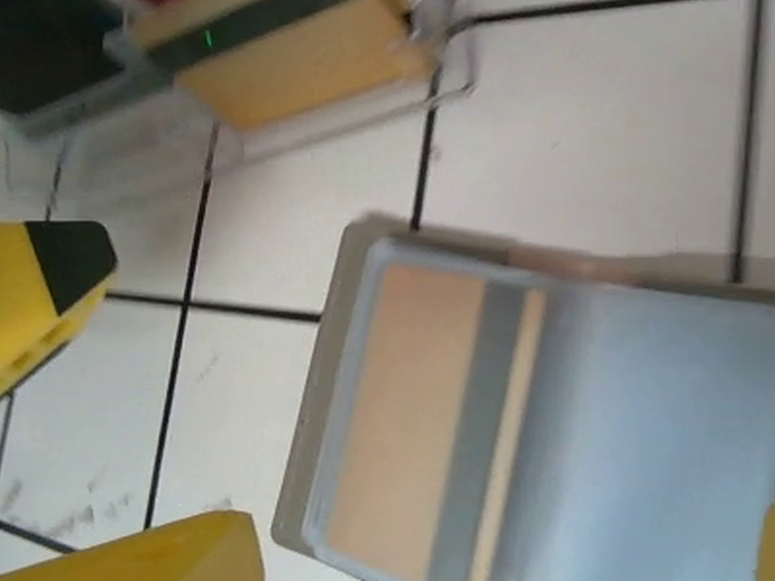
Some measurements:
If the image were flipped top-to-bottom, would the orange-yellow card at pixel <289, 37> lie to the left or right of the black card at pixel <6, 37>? right
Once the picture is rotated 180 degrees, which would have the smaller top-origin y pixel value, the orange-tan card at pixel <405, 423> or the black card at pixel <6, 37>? the orange-tan card
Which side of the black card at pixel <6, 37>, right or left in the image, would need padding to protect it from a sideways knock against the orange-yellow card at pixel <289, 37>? right
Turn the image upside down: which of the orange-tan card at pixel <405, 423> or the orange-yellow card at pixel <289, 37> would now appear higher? the orange-tan card
